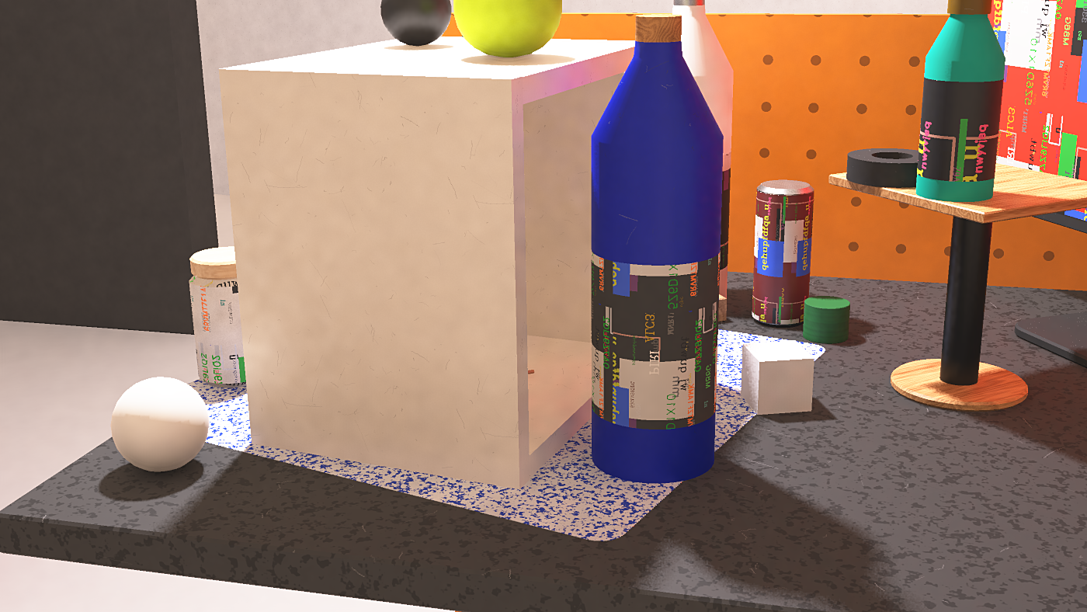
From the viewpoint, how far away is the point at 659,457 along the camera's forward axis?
2.787ft

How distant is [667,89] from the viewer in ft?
2.610

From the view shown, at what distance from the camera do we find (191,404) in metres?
0.868

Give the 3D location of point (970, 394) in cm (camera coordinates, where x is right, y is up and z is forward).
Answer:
(33.9, -7.1, 98.7)

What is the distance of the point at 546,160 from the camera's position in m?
1.063

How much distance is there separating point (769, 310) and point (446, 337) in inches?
17.36

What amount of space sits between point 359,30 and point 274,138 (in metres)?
3.704

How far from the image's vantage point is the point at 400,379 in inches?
33.96

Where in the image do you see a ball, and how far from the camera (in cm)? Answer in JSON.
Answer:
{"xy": [160, 424], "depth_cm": 85.1}

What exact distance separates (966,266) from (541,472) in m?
0.380

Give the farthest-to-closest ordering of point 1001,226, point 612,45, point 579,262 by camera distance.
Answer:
point 1001,226 → point 579,262 → point 612,45

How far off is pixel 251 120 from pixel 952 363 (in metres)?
0.579

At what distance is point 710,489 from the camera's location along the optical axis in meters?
0.845

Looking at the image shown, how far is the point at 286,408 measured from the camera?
90.9cm

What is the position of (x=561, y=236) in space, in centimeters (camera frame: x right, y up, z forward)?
(1.6, 6.0, 107.7)

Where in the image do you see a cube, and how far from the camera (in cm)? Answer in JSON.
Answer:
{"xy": [777, 377], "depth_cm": 96.6}

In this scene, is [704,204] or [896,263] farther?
[896,263]

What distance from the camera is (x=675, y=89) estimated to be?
2.614 ft

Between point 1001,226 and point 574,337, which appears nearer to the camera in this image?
point 574,337
